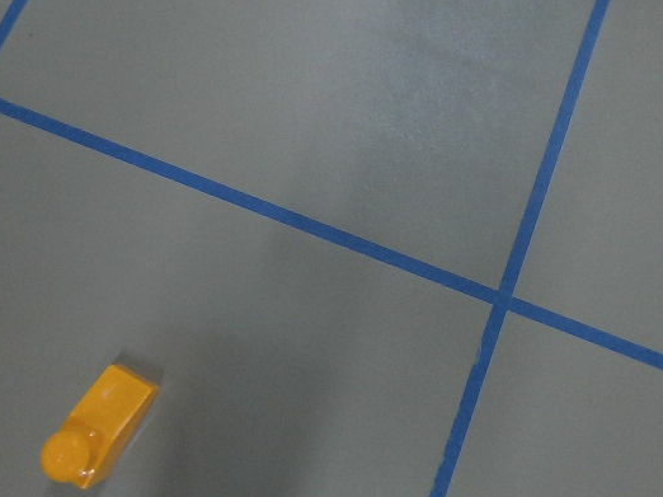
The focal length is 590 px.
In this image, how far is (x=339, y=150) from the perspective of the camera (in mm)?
410

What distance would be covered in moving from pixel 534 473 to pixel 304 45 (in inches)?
12.96

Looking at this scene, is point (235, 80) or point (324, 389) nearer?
point (324, 389)

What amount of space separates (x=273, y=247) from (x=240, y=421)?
0.374 feet

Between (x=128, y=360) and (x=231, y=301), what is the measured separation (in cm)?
7.5

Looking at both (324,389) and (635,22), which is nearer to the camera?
(324,389)

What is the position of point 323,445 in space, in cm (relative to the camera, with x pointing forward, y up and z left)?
(37.6, -12.5, 0.5)

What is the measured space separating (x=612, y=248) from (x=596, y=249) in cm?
1.2

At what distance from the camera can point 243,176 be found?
1.328 feet

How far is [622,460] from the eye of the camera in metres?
0.380

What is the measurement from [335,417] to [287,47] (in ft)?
0.852

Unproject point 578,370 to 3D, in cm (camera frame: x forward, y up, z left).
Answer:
(38.9, -8.0, -16.2)

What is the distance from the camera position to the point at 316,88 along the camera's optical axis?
1.369 ft

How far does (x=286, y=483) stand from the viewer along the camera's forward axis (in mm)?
371

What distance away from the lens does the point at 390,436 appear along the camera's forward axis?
37.8 centimetres

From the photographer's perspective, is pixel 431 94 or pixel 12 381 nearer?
pixel 12 381

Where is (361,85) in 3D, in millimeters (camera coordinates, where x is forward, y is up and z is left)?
(419, 117, -21)

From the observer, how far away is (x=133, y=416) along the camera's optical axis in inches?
13.92

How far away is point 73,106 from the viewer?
410 millimetres

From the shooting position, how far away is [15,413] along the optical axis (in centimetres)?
37.4

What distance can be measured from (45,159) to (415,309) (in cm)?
27.3
